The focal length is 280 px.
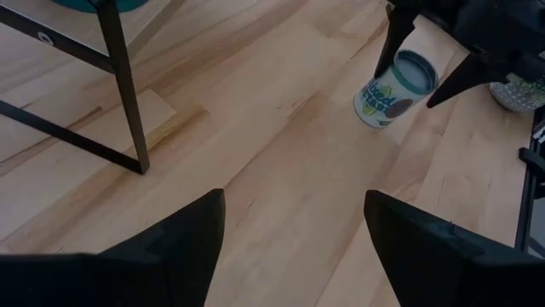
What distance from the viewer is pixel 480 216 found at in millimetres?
375

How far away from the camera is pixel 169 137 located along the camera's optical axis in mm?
284

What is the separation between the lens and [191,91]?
315 mm

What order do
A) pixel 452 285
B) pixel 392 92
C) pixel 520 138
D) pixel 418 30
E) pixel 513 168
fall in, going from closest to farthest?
pixel 452 285, pixel 392 92, pixel 513 168, pixel 520 138, pixel 418 30

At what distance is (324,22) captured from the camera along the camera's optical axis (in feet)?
1.48

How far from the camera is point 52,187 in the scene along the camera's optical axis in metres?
0.23

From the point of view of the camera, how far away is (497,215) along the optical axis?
386 millimetres

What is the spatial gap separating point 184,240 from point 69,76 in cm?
30.1

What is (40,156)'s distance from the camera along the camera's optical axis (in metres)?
0.24

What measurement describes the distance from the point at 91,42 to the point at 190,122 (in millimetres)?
166

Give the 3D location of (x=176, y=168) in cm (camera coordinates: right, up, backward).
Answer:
(-9.7, -1.2, -27.3)

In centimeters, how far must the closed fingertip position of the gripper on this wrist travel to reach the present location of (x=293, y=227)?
18.4

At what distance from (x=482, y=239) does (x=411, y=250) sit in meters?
0.02

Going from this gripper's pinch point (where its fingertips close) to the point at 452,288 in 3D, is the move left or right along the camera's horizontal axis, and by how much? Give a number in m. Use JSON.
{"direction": "right", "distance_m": 0.031}

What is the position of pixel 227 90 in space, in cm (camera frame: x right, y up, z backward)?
(-5.6, 7.8, -33.1)

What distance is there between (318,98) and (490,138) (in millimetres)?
320

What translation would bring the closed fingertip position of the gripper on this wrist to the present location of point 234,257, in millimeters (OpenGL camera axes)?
(-47, -75, -146)

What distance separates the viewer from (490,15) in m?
0.21

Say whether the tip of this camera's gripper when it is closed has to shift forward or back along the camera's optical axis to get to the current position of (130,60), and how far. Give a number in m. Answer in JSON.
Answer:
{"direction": "forward", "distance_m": 0.039}

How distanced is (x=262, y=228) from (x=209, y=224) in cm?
19.7

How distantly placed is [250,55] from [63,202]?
0.874 feet

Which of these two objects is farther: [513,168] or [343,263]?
[513,168]

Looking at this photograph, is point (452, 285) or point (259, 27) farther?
point (259, 27)

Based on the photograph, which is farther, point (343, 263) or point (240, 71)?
point (240, 71)

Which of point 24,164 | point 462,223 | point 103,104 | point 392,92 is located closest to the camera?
point 24,164

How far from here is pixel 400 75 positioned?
0.31 metres

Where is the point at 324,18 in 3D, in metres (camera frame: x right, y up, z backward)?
(0.083, 0.229, -0.456)
